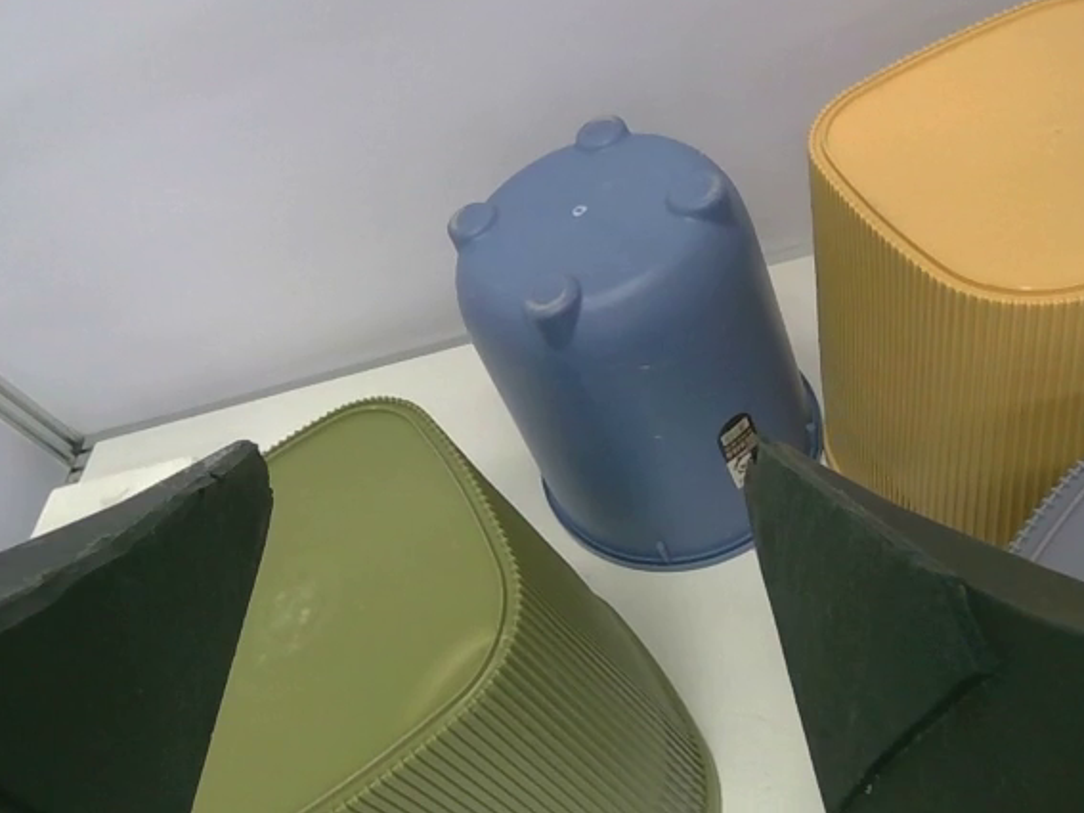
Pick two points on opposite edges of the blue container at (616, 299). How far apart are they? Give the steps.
Real size ≈ 32.5 cm
Edges: (551, 154), (740, 549)
Size in the image = √((740 − 551)² + (549 − 154)²) = 438 px
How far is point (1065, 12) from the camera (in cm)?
44.6
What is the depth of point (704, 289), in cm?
48.8
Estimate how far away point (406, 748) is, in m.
0.31
